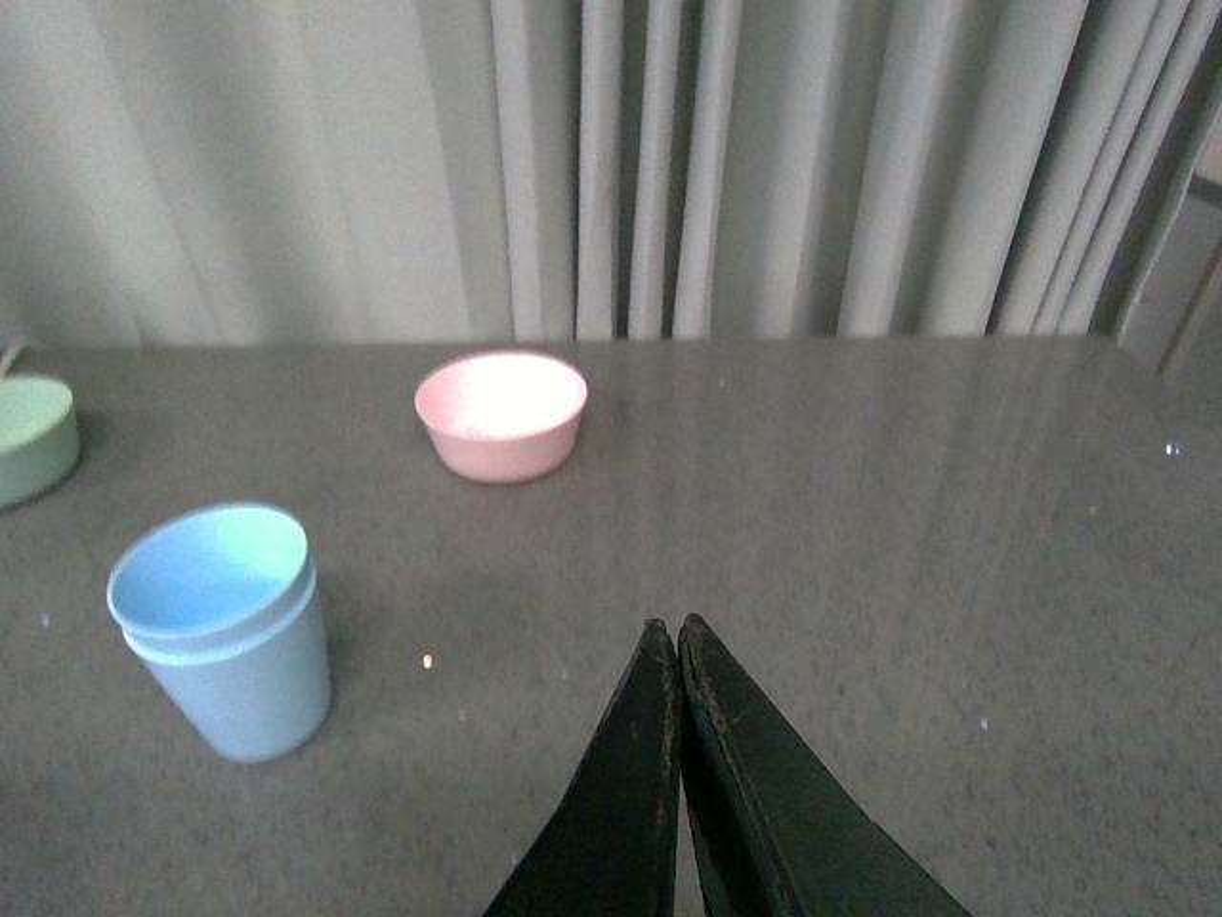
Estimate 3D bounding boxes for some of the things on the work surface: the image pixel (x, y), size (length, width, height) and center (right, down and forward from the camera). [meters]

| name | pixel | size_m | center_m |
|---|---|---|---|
| light blue cup | [220, 604] | [0.075, 0.074, 0.091] | [-0.168, 0.084, 0.341] |

